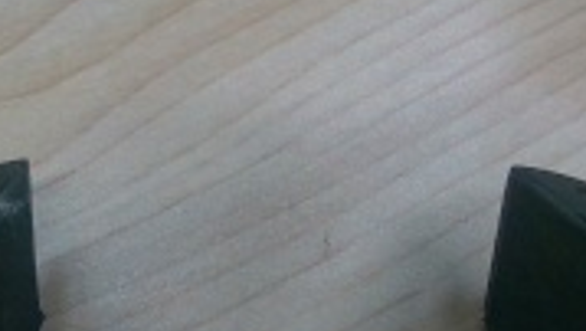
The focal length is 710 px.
Along the camera's viewing axis, the spot at pixel (x=581, y=93) is 13.0 centimeters out.
The segment joining the spot at pixel (x=581, y=93) and the spot at pixel (x=351, y=188) has a length of 4.6 centimeters.
The distance between the lens and the spot at pixel (x=315, y=309) is 10.4 centimeters.
The real-world distance between the spot at pixel (x=473, y=14) and the spot at pixel (x=80, y=86) is approximately 7.3 centimeters.
The spot at pixel (x=387, y=224) sits 11.2 centimeters from the camera.
From the camera's viewpoint, the closer of the spot at pixel (x=181, y=247) and the spot at pixel (x=473, y=14) is the spot at pixel (x=181, y=247).
Looking through the camera, the spot at pixel (x=351, y=188) is about 11.5 centimeters away.
From the viewpoint of this photo, the spot at pixel (x=80, y=86) is 11.8 centimeters away.
